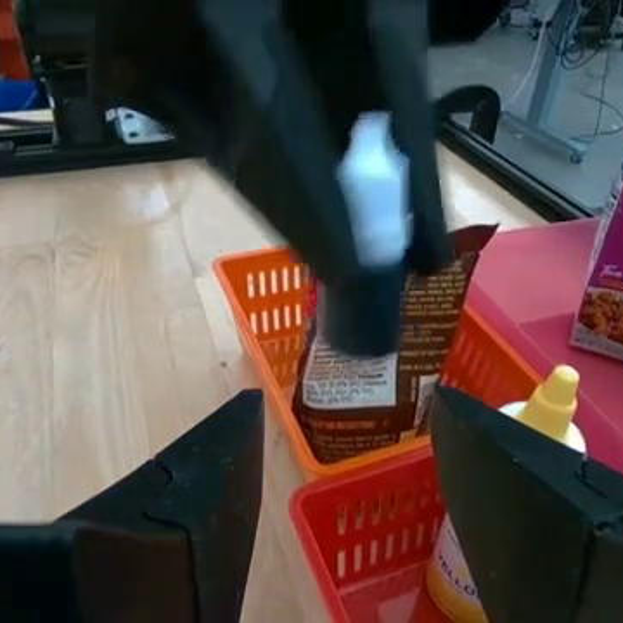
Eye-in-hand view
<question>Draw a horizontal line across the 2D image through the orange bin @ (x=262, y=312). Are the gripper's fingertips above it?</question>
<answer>no</answer>
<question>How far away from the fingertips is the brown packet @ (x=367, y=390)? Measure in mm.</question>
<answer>122mm</answer>
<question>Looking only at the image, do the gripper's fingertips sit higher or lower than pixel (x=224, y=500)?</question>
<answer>higher</answer>
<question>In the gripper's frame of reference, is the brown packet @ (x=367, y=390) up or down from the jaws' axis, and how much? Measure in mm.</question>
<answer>54mm down</answer>
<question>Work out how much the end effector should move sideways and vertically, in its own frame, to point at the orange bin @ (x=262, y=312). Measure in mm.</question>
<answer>28mm left and 59mm down</answer>
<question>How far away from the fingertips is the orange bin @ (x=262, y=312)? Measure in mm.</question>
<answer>223mm</answer>
